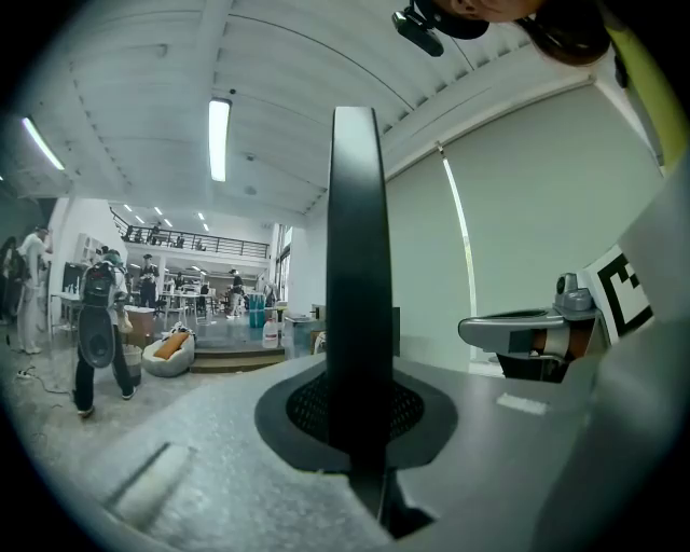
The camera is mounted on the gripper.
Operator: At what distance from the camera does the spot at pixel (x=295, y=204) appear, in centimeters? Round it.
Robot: 299cm
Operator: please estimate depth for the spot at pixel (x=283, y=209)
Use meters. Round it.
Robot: 3.14m
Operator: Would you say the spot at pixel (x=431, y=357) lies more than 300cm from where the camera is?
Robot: no
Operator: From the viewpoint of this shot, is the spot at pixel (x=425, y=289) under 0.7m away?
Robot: no
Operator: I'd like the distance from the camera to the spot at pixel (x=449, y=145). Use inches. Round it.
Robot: 48in
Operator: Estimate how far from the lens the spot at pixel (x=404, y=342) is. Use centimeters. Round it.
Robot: 150cm
